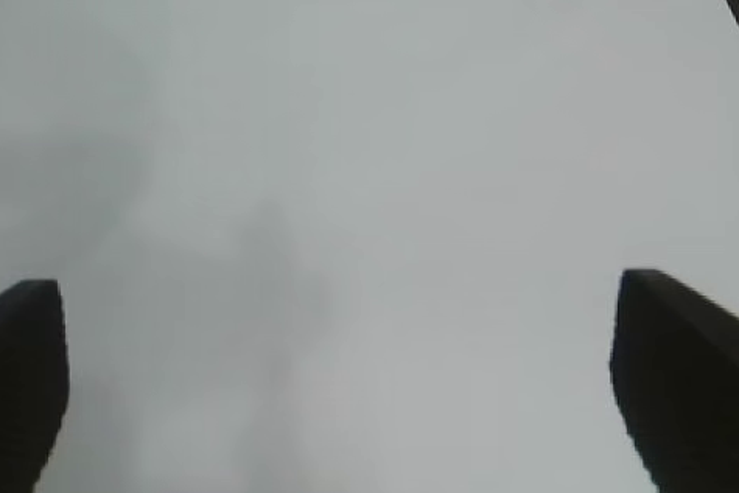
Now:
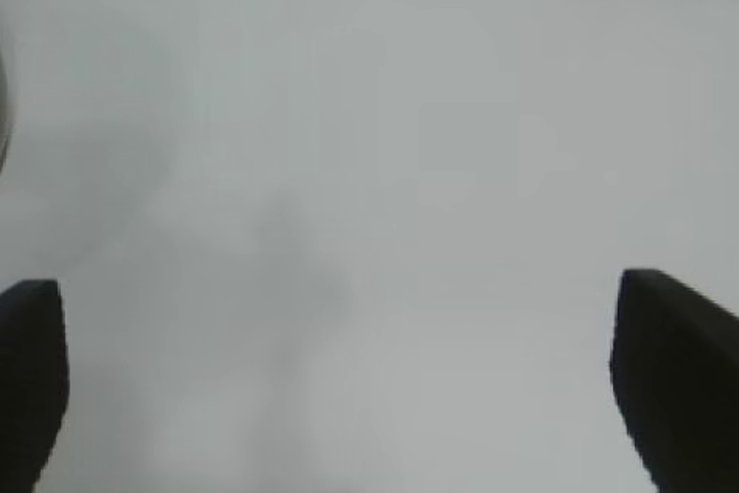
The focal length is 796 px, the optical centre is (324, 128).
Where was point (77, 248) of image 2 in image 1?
[53, 260]
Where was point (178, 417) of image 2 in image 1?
[162, 428]
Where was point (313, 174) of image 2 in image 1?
[292, 177]
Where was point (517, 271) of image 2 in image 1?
[500, 266]
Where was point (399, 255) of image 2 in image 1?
[381, 255]
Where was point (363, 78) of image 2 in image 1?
[339, 78]
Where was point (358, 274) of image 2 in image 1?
[341, 275]
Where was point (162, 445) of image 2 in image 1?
[147, 457]
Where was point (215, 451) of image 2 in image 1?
[202, 461]
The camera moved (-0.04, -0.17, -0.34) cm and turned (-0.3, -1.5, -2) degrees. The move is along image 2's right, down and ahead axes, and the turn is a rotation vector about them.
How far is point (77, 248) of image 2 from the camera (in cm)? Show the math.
Match in image 1: (53, 260)
Lens distortion: small
With the camera's turn undone = (53, 260) rotated by (0.3, 1.5, 2) degrees = (72, 246)
Disparity in x = 72 - 77 = -5 px, too small to triangulate
Estimated depth ≈ 37.4 cm
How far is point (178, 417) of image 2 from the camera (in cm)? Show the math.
Match in image 1: (162, 428)
Lens distortion: small
With the camera's turn undone = (162, 428) rotated by (0.3, 1.5, 2) degrees = (174, 416)
Disparity in x = 174 - 178 = -4 px, too small to triangulate
Estimated depth ≈ 31.6 cm
